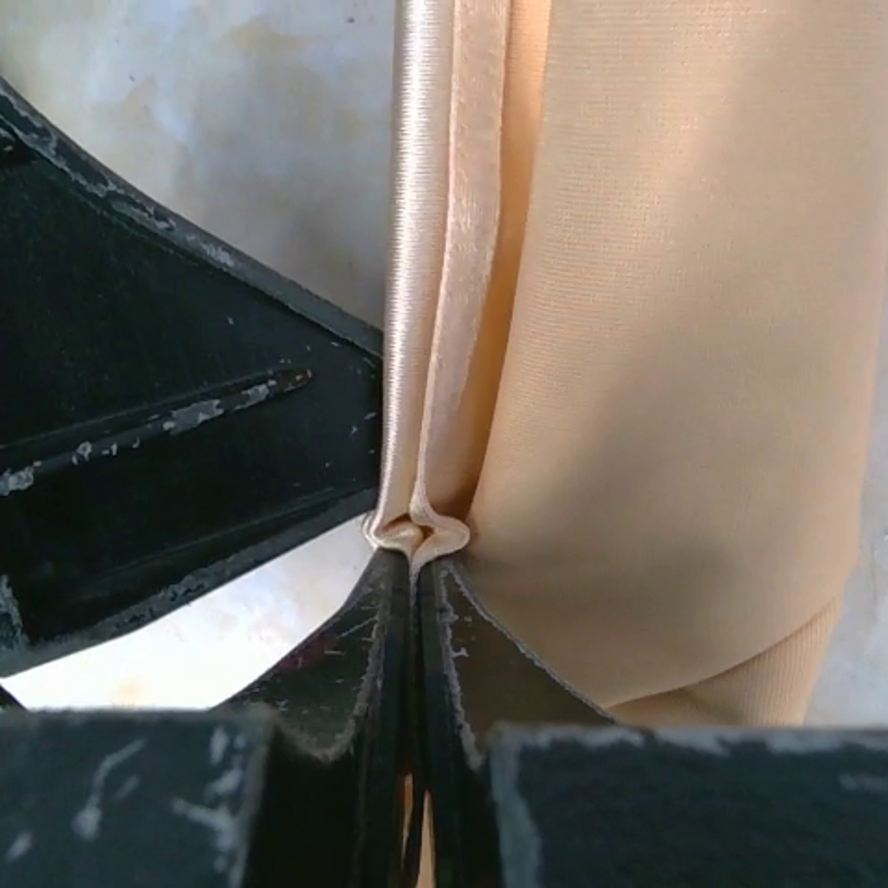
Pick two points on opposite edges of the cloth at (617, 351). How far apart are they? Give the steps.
Real size ≈ 7.2 cm
Endpoints: (388, 337), (873, 368)
Size in pixels = √((873 - 388)² + (368 - 337)²) = 486 px
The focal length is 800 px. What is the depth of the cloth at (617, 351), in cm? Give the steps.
Depth = focal length · real size / size in pixels = 800 · 7.2 / 486 = 11.9 cm
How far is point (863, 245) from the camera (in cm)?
11.5
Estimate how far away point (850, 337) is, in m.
0.117
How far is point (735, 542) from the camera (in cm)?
12.4
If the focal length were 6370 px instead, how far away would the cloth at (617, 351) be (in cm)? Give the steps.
Depth = focal length · real size / size in pixels = 6370 · 7.2 / 486 = 94.4 cm
